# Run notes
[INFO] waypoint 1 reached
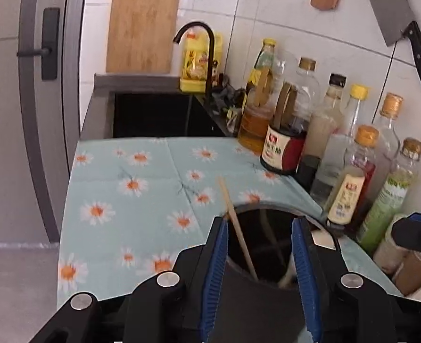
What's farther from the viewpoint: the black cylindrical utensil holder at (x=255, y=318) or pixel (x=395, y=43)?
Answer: Pixel (x=395, y=43).
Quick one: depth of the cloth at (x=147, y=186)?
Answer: 54.5 cm.
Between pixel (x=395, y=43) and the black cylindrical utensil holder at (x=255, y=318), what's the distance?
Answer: 48.4 cm.
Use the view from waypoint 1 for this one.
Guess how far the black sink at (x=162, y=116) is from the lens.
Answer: 110.9 cm.
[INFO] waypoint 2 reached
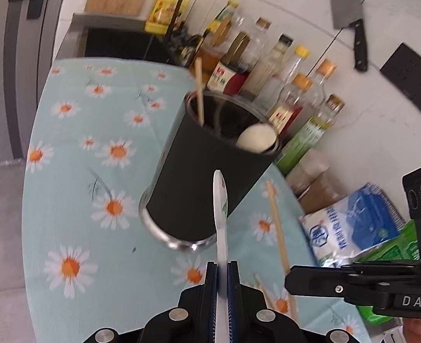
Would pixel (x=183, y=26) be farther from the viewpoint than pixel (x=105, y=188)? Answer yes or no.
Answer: Yes.
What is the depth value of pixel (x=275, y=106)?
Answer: 44.7 cm.
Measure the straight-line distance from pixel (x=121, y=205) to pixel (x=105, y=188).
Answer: 3.4 cm.
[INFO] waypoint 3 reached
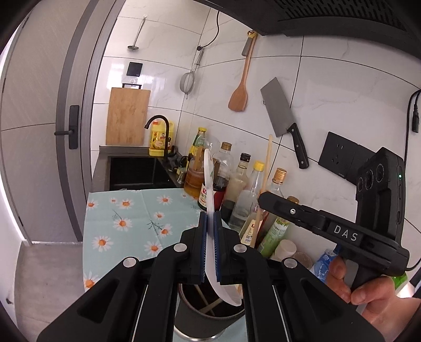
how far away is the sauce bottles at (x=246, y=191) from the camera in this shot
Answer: 49.7 cm.
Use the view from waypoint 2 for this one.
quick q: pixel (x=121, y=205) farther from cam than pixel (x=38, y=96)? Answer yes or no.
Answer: No.
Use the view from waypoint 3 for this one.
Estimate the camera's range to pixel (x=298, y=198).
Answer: 40.1 cm.
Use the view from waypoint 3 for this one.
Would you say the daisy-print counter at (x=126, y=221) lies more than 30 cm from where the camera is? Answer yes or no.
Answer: Yes.
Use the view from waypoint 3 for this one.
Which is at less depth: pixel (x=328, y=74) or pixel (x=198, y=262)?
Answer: Pixel (x=198, y=262).
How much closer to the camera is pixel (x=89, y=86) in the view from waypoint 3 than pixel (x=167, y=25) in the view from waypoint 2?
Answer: 26.3 cm.
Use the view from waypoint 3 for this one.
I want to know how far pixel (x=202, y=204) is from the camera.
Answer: 60.5 cm.
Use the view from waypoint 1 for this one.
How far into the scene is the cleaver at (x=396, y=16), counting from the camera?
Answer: 37.0 cm.
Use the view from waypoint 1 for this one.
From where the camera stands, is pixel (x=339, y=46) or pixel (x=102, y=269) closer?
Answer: Pixel (x=102, y=269).
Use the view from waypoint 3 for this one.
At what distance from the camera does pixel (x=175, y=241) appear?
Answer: 42.7 cm.
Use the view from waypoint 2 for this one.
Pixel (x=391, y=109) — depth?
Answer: 33.9 cm.
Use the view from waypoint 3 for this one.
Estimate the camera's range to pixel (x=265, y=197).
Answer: 16.1 cm.
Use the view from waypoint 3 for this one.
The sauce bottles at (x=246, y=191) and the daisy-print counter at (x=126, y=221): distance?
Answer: 38.9 cm.
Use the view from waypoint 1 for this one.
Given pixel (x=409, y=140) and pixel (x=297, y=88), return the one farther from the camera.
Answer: Pixel (x=297, y=88).
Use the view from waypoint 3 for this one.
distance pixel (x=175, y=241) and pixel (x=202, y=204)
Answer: 20.7 cm.
